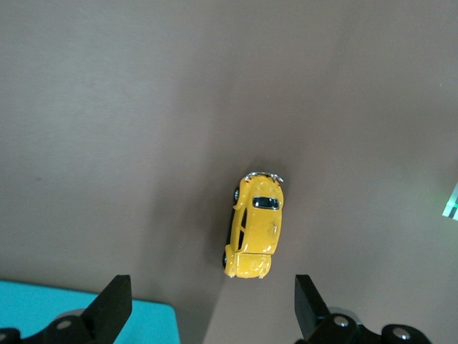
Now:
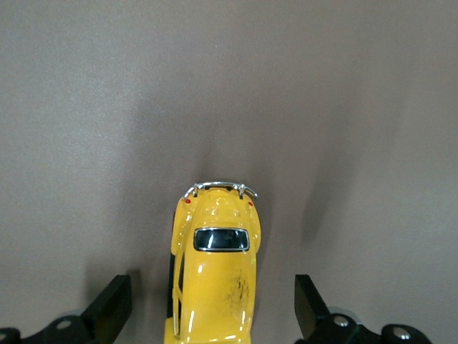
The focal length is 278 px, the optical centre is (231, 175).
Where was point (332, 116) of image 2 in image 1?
[326, 139]
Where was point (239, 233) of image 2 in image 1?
[273, 200]
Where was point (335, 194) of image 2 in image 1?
[323, 184]
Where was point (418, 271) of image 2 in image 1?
[366, 232]
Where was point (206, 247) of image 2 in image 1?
[258, 206]
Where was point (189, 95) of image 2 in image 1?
[250, 123]
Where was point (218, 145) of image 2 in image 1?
[262, 152]
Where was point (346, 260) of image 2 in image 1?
[325, 222]
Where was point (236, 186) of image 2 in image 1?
[272, 175]
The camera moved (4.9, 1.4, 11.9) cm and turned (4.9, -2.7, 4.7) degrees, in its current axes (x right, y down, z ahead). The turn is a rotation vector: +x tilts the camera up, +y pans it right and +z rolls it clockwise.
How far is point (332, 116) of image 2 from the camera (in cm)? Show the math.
In image 1: (326, 139)
Lens distortion: small
Without the rotation = (326, 139) rotated by (-4.9, 2.7, -4.7) degrees = (338, 154)
Shift in y = 154 - 116 = 38 px
Pixels from centre = 154 - 175 = -21 px
Depth = (focal length × move down - pixels from centre × move ahead) / shift = (278 × 1.4 - (-21) × 11.9) / 38 = (389.2 - (-249.9)) / 38 = 639.1 / 38 = 16.8 cm
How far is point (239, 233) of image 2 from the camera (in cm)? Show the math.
In image 1: (273, 200)
Lens distortion: small
Without the rotation = (273, 200) rotated by (-4.9, 2.7, -4.7) degrees = (290, 220)
Shift in x = 290 - 239 = 51 px
Pixels from centre = 290 - 231 = 59 px
Depth = (focal length × move right - pixels from centre × move ahead) / shift = (278 × 4.9 - 59 × 11.9) / 51 = (1362.2 - 702.1) / 51 = 660.1 / 51 = 12.9 cm
